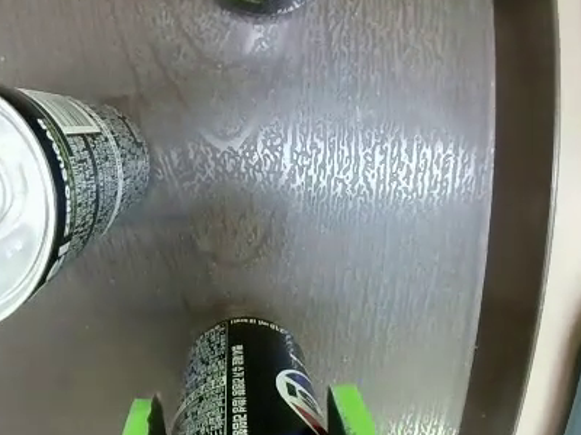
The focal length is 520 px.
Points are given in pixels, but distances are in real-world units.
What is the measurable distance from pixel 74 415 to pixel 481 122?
22.7cm

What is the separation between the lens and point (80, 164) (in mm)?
108

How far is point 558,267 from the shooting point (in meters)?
0.235

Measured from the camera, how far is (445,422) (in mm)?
240

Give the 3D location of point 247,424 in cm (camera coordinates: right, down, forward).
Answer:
(-1.0, 4.8, 11.6)

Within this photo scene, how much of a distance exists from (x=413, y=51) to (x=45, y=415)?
23.3 centimetres

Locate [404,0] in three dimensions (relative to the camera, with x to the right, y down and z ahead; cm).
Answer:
(4.8, -9.0, 20.2)

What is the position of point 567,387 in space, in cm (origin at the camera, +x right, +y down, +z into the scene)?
(15.4, 8.8, 25.0)

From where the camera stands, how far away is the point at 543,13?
7.48 inches

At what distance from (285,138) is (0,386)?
6.86 inches

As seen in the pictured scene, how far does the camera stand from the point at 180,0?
19.3 centimetres

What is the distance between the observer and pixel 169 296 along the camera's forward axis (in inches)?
8.39

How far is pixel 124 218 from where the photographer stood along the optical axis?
205mm

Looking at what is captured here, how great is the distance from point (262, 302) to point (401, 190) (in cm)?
7.5

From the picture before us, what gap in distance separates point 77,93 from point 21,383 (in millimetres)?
135

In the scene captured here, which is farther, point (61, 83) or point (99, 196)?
point (61, 83)

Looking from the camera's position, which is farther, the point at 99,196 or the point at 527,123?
the point at 527,123

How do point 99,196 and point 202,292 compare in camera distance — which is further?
point 202,292

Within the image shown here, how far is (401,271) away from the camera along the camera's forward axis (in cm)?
22.2

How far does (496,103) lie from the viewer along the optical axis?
0.215m
